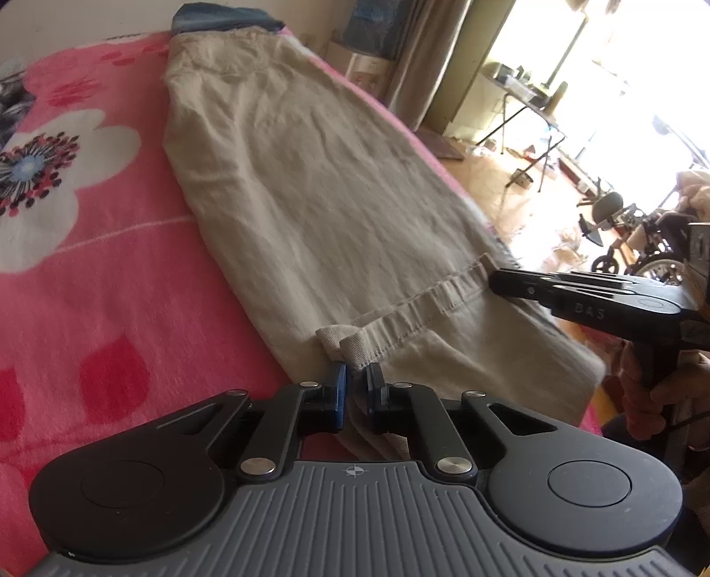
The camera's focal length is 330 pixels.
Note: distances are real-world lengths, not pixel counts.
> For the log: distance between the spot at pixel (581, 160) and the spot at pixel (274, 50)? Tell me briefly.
I get 290.8cm.
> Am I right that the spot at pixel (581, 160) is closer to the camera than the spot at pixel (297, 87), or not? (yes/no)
No
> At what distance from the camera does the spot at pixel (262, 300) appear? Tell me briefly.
I'd estimate 17.9cm.
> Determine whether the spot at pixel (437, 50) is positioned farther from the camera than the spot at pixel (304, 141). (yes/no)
Yes
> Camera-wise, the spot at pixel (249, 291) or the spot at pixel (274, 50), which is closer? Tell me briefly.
The spot at pixel (249, 291) sits closer.
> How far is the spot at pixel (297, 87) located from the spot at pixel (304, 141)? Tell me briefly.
I get 14.0cm.
